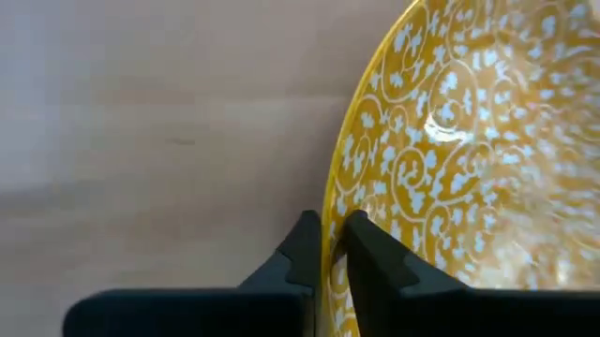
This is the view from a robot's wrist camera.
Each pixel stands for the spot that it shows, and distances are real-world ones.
How far does pixel (x=233, y=250) sit from pixel (x=398, y=34)? No need to be exact. Tell me briefly.
Answer:
Looks like 9 centimeters.
Pixel (x=504, y=195) or pixel (x=398, y=34): which one is nearer the camera? Tell me briefly.
Answer:
Pixel (x=398, y=34) is the nearer one.
I'd like the distance from the camera to pixel (x=97, y=94). No need to be exact. Tell me briefly.
Answer:
That's 8 centimeters.
Estimate the distance from the camera to pixel (x=103, y=73). No need to be exact. Tell me briefly.
Answer:
Roughly 8 centimeters from the viewpoint.
10 centimeters: is pixel (x=576, y=93) farther than that from the camera?
Answer:
yes
In this image, is pixel (x=217, y=109) over 4.7 centimeters away from the camera?
Answer:
yes
How much is the distance from pixel (x=504, y=195) to pixel (x=103, y=73)? No need to be exact. Tell me briefly.
Answer:
That's roughly 16 centimeters.
Give an estimate of the distance between pixel (x=576, y=93) and pixel (x=217, y=109). No need to be exact. Tell me briefly.
Answer:
It's about 15 centimeters.
